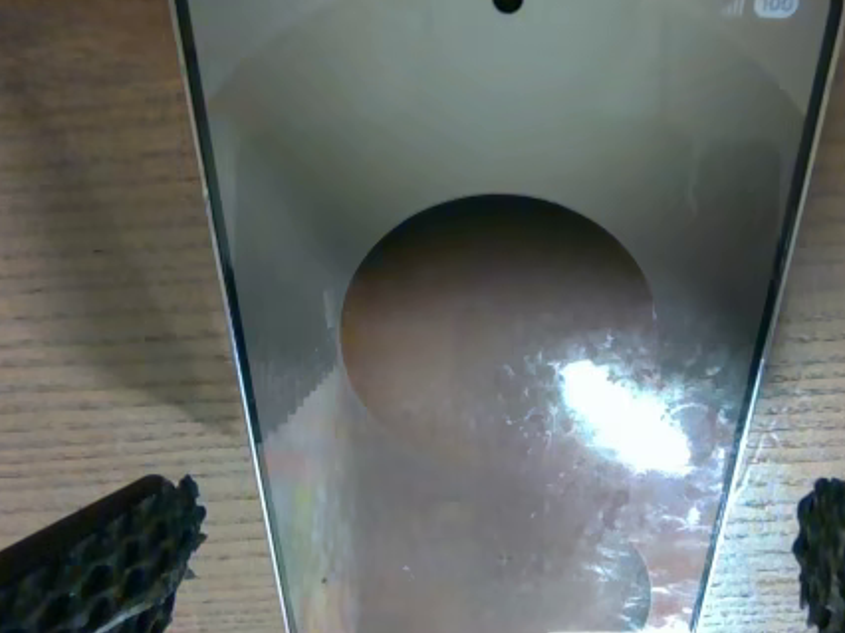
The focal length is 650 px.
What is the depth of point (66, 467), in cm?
11.3
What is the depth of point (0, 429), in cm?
10.9
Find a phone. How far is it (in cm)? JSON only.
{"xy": [508, 122], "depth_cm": 8.1}
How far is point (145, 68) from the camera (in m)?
0.084
